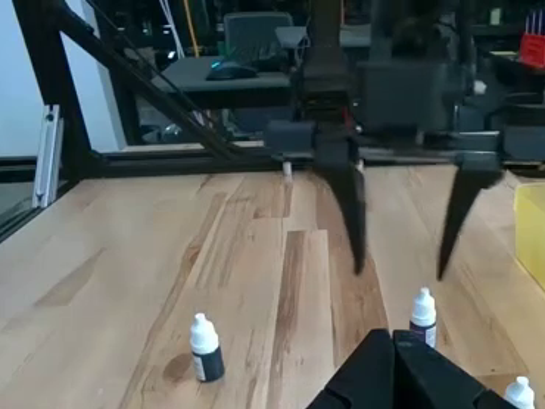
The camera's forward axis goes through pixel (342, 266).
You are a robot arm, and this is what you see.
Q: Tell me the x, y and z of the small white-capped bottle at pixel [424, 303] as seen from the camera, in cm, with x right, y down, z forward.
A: [5.6, 2.6, 33.2]
